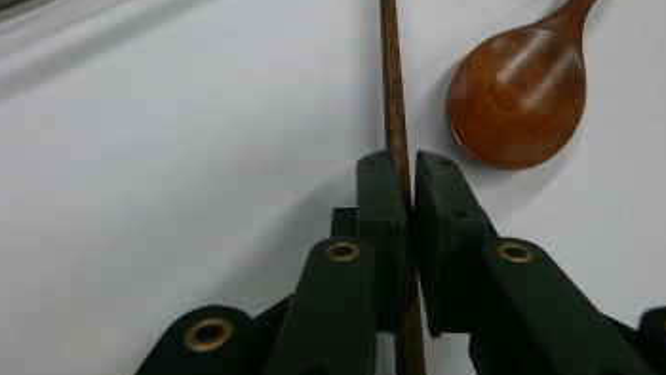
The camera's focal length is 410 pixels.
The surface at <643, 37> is 0.000 m above the work surface.
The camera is 0.116 m above the work surface.
